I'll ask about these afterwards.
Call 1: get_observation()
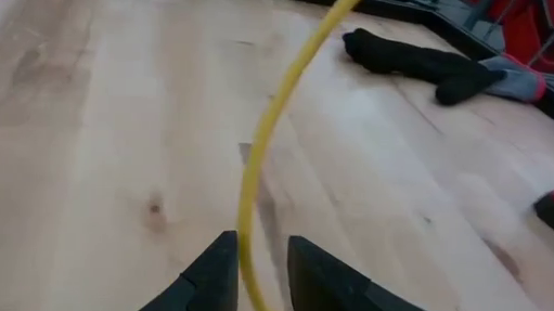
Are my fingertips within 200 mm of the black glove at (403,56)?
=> no
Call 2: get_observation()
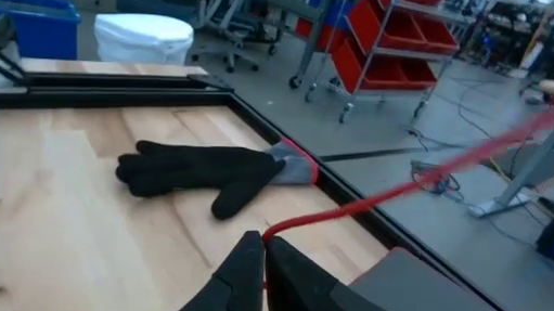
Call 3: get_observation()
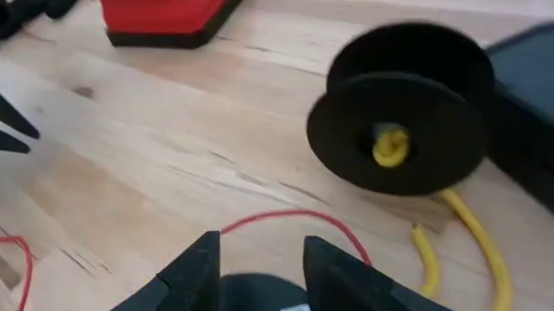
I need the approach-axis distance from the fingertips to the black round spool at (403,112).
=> 34 mm
